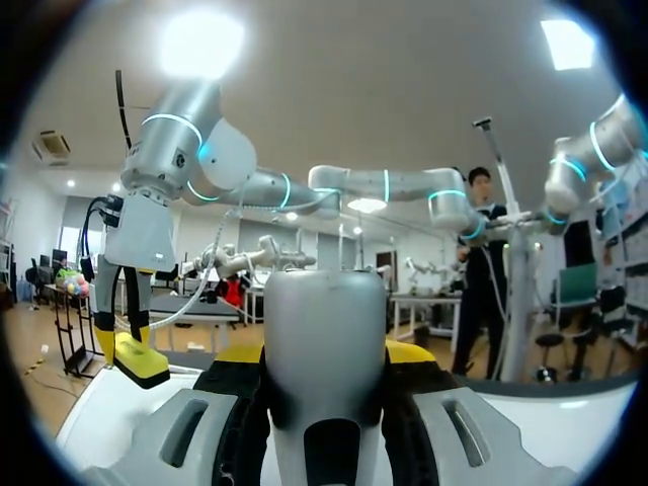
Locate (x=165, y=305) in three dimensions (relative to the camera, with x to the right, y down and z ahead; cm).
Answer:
(-112.5, 37.7, 112.6)

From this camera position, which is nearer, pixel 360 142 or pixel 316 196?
pixel 316 196

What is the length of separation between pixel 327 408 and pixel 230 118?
8.525 ft

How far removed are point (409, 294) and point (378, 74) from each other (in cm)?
334.5

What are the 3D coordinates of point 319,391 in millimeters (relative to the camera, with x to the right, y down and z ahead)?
(-4, 51, 66)

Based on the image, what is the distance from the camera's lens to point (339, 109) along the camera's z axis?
6.160ft

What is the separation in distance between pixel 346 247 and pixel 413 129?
3.467 meters

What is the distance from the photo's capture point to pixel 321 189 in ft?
1.990

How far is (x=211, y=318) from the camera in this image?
1122 millimetres

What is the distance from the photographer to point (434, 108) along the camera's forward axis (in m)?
1.690

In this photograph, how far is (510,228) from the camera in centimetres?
66.6

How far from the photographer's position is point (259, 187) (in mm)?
427

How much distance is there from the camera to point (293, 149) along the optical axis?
2.563 meters

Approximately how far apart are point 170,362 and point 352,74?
7.110 ft

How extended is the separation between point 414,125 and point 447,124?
399 mm

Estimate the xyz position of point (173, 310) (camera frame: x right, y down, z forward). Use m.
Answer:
(-0.932, 0.359, 1.003)

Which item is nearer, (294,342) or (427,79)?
(294,342)

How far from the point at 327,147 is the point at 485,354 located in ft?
10.769

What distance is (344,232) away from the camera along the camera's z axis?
5.175 metres

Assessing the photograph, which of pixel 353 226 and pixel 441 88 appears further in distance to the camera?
pixel 353 226

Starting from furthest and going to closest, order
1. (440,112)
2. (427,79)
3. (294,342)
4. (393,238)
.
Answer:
(393,238), (440,112), (427,79), (294,342)

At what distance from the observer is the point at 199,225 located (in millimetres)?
4038

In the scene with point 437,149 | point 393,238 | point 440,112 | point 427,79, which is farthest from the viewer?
point 393,238
